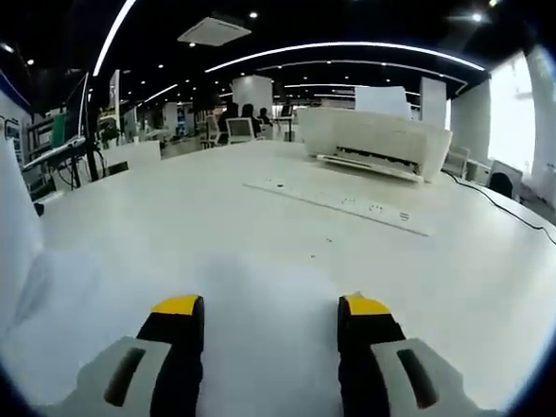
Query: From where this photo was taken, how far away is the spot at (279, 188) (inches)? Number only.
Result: 12.6
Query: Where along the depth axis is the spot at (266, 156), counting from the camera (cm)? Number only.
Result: 56.0
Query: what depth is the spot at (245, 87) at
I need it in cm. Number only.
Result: 467.5
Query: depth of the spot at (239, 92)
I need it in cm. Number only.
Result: 472.9
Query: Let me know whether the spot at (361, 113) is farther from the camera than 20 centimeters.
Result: yes
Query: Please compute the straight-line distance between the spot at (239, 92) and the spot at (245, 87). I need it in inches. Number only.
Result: 8.1
